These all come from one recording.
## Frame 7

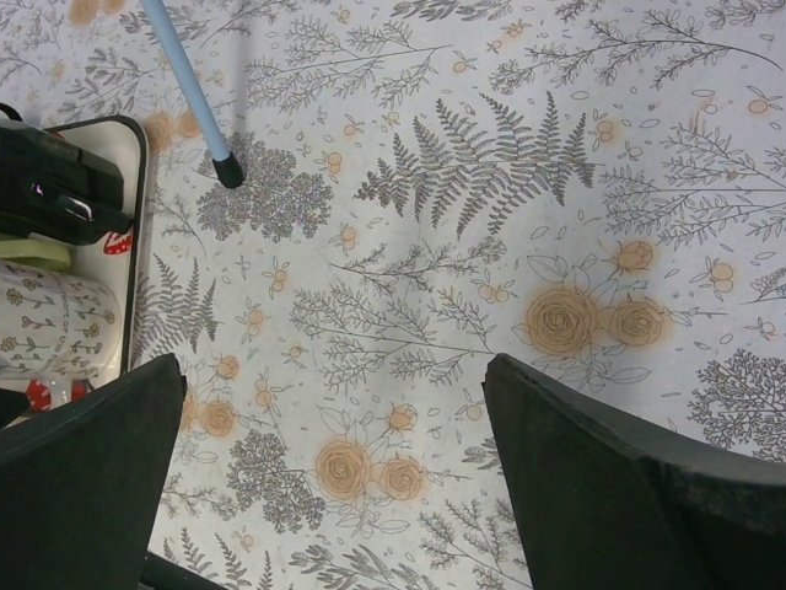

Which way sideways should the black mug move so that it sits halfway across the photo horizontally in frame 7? Right
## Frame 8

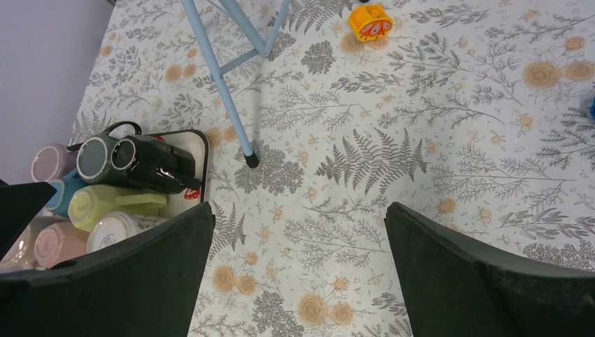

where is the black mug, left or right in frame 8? Left
